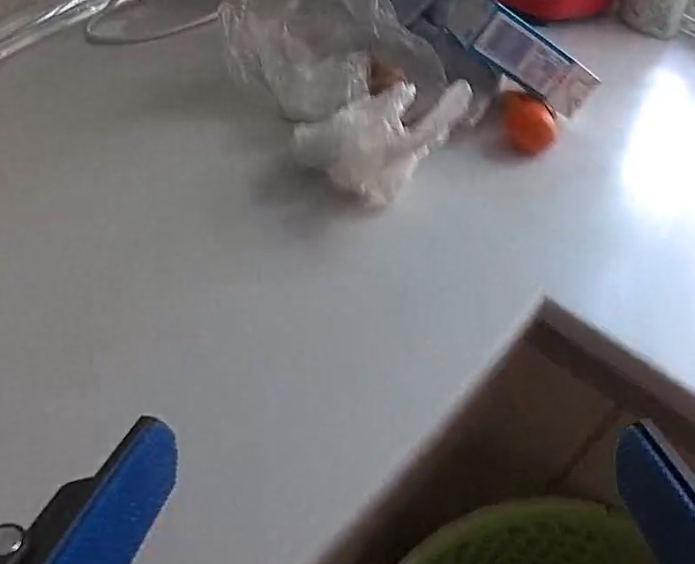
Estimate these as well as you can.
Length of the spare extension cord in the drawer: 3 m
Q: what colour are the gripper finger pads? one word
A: Blue
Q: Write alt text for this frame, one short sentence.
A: A gripper's view of a pale countertop with a crumpled clear plastic bag and a small orange fruit near the back.
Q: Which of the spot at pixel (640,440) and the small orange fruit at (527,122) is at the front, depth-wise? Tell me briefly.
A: Should be the spot at pixel (640,440).
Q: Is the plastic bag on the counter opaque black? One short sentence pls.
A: No, the bag is clear and see-through, not opaque black.
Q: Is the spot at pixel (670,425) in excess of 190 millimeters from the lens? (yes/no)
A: Yes
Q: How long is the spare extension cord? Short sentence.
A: The spare extension cord is 3 m long.
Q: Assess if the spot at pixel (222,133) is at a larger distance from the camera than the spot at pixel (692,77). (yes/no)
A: No
